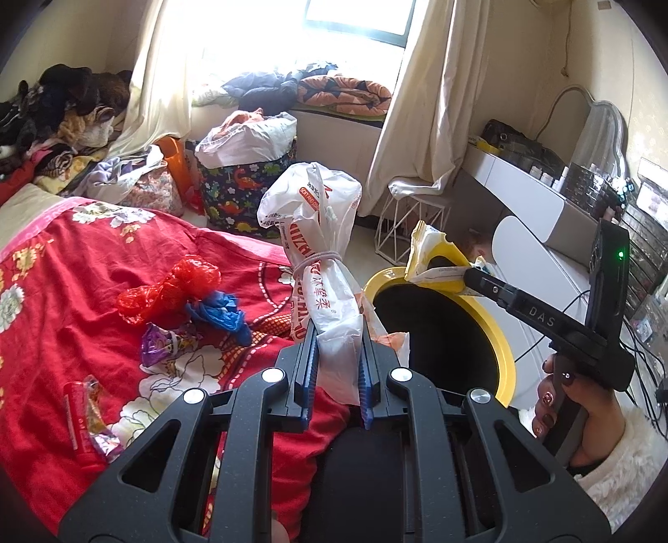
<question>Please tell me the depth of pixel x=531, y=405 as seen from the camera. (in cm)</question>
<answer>39.6 centimetres</answer>
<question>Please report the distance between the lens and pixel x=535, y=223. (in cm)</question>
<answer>55.6 centimetres</answer>
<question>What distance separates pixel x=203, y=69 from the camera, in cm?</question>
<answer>124.5 centimetres</answer>
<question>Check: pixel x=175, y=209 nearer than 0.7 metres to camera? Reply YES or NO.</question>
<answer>NO</answer>
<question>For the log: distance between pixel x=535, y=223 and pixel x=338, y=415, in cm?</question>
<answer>70.1 centimetres</answer>
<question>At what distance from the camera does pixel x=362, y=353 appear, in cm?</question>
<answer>9.1 centimetres</answer>
